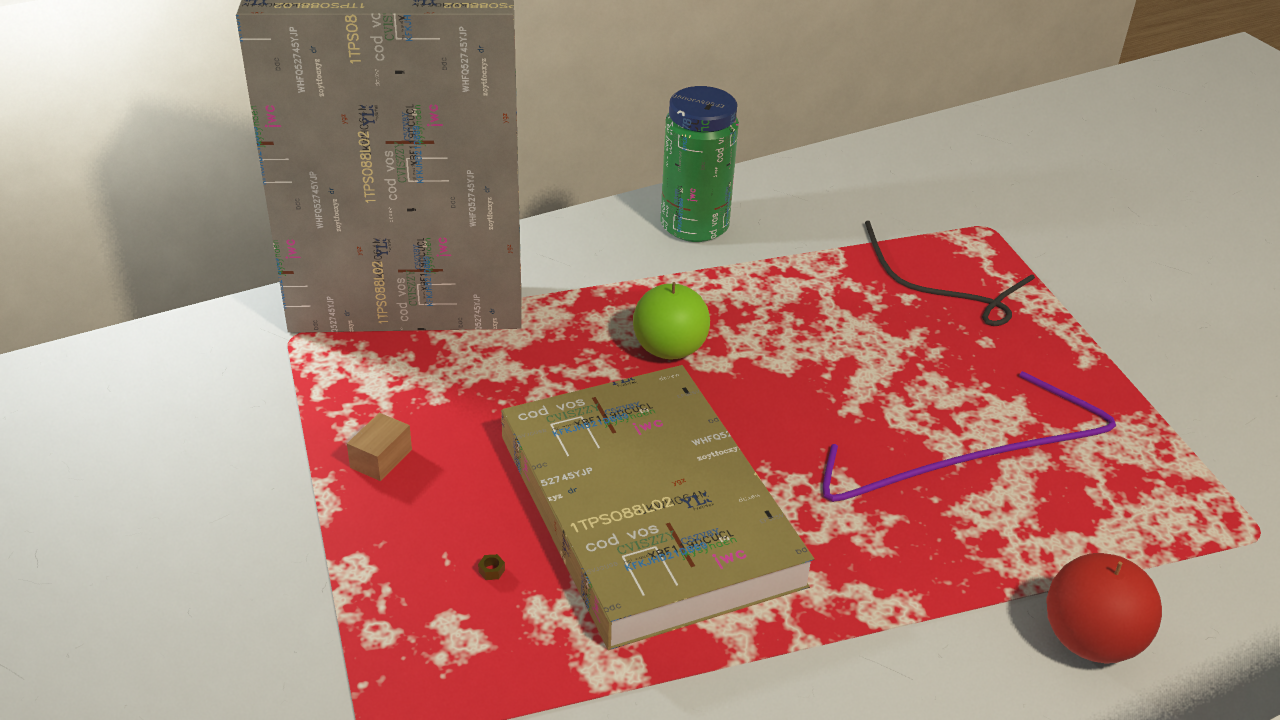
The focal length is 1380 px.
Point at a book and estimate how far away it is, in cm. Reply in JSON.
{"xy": [652, 505], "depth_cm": 97.6}
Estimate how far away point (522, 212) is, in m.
1.54
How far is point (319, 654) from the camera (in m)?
0.90
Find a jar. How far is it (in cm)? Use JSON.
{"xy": [699, 163], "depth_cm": 122.4}
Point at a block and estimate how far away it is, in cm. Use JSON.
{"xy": [379, 446], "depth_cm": 101.9}
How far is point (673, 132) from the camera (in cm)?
121.8
